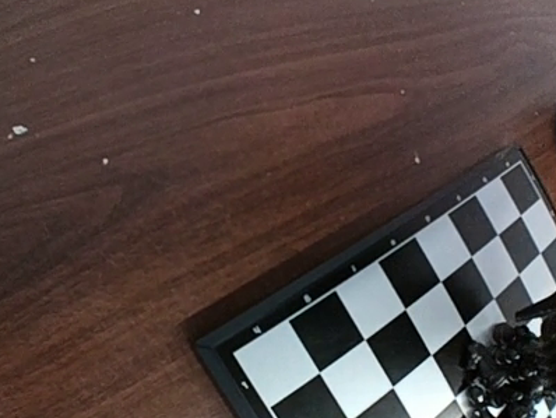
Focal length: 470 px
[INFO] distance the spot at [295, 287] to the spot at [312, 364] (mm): 41
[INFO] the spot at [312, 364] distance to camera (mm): 230
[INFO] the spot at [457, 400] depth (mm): 248
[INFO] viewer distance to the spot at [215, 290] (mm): 244
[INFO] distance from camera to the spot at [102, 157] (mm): 247
